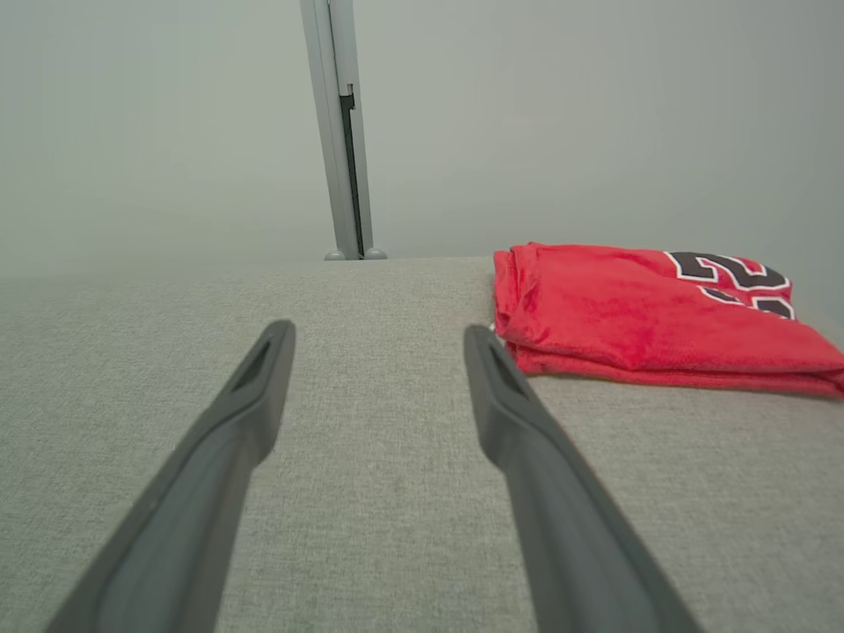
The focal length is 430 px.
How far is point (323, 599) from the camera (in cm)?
17.1
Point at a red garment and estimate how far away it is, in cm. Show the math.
Location: (653, 317)
Edges: (496, 305), (811, 328)
Size in the image = sqrt((811 - 496)^2 + (328 - 305)^2) = 316 px
Real size: about 19.5 cm
Depth = focal length * real size / size in the image = 430 * 19.5 / 316 = 26.5 cm
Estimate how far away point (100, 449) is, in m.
0.239
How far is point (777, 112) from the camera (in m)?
0.554
